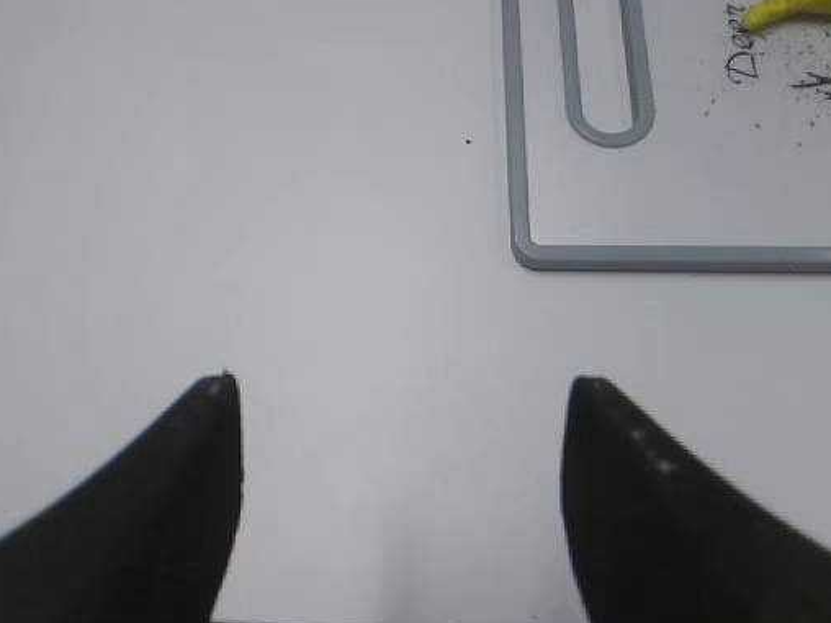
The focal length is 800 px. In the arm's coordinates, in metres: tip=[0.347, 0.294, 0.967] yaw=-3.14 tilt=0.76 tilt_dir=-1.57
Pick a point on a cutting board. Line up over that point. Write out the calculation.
Cutting board: at (751, 175)
Going straight down, the gripper lands at: (393, 520)
Gap right in the picture ≈ 0.158 m
Gap up in the picture ≈ 0.145 m
Picture right, in the arm's axes = (cos(yaw), sin(yaw)) = (cos(-3.14), sin(-3.14)) = (-1.000, -0.002)
Picture up, in the arm's axes = (-sin(yaw), cos(yaw)) = (0.002, -1.000)
Move = gap right × picture right + gap up × picture up = 0.158 × (-1.000, -0.002) + 0.145 × (0.002, -1.000) = (-0.158, -0.145) m
Target = tip + move = (0.347, 0.294) + (-0.158, -0.145) = (0.189, 0.149) m
Distance to move = √((-0.158)² + (-0.145)²) = 0.214 m
Lined up before the move (within 0.02 m)? 0.214 ≥ 0.02, so no
